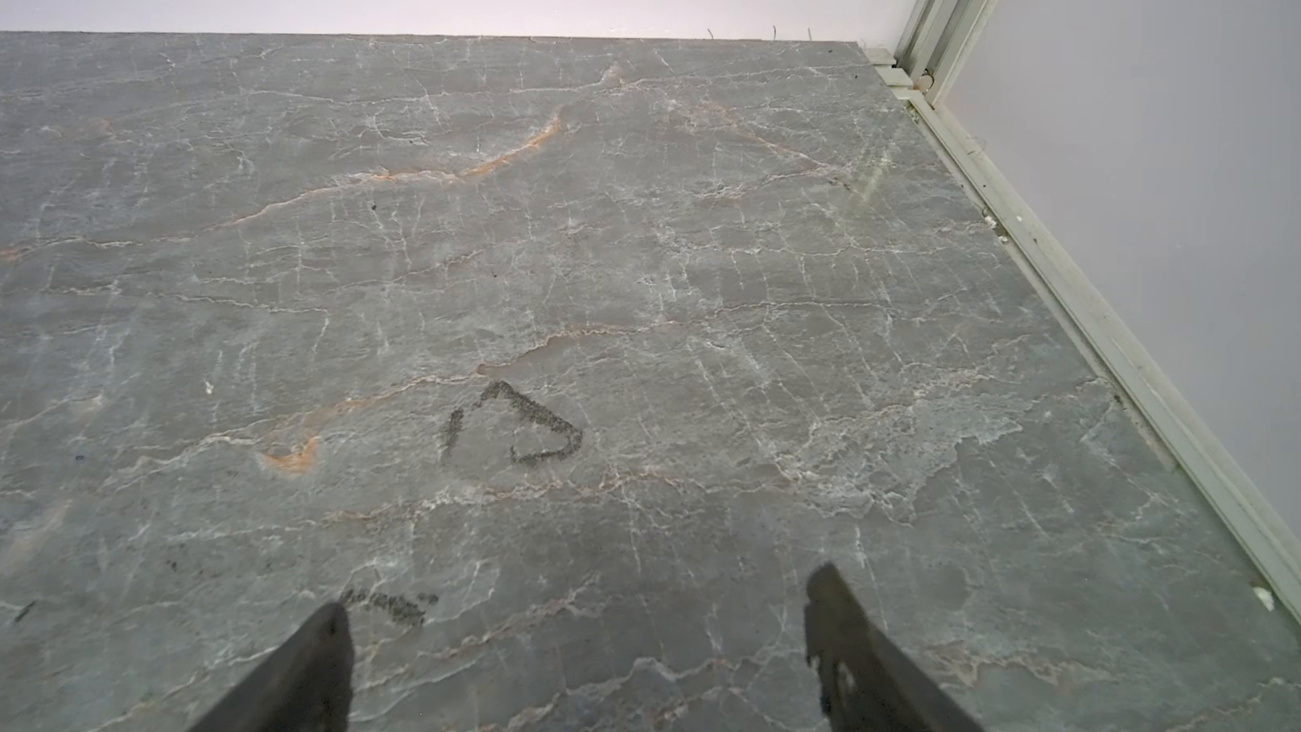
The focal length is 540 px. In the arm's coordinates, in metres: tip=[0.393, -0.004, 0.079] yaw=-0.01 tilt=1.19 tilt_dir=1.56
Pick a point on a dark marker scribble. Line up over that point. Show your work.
Dark marker scribble: at (543, 417)
Spot straight below the gripper: (580, 702)
Error right in the picture ≈ -0.013 m
Error up in the picture ≈ 0.082 m
Picture right, in the arm's axes = (cos(yaw), sin(yaw)) = (cos(-0.01), sin(-0.01)) = (1.000, -0.010)
Picture up, in the arm's axes = (-sin(yaw), cos(yaw)) = (0.010, 1.000)
Move = error right × picture right + error up × picture up = -0.013 × (1.000, -0.010) + 0.082 × (0.010, 1.000) = (-0.012, 0.082) m
New position = tip + move = (0.393, -0.004) + (-0.012, 0.082) = (0.381, 0.078) m
Distance to move = √((-0.012)² + 0.082²) = 0.083 m
Lined up already (within 0.02 m)? 0.083 ≥ 0.02, so no
